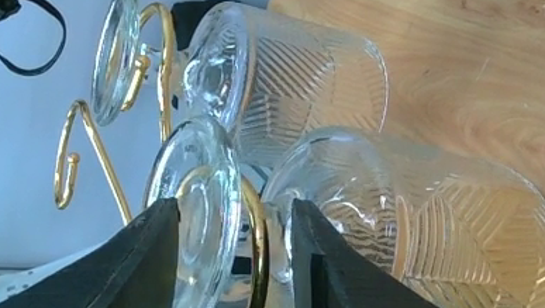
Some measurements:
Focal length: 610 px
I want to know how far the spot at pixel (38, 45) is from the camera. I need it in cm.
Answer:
77.0 centimetres
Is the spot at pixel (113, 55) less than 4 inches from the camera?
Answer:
no
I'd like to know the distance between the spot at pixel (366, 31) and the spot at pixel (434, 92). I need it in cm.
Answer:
12.4 centimetres
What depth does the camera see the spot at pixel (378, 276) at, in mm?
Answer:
95 millimetres
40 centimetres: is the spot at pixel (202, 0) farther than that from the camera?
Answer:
yes
